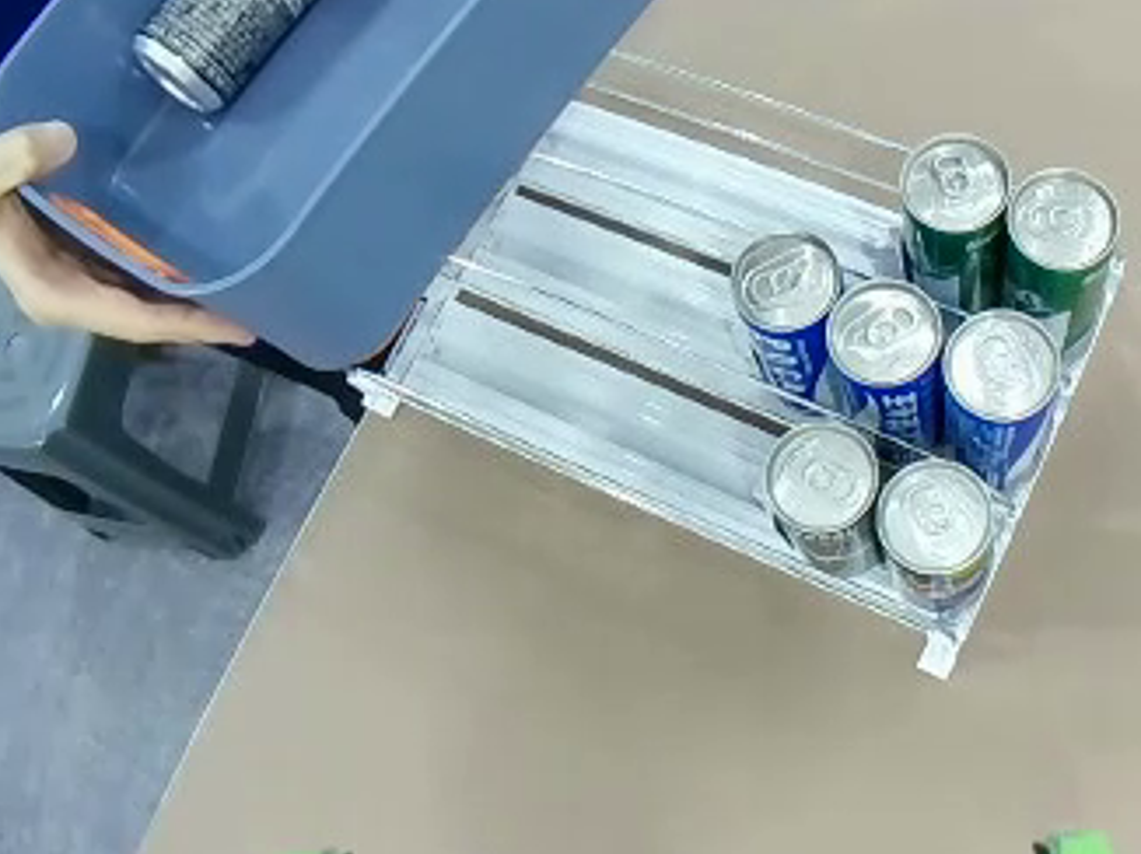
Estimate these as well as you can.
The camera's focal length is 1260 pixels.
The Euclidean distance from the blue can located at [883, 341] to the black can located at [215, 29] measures 0.322 m.
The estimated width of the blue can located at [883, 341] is 0.046 m.
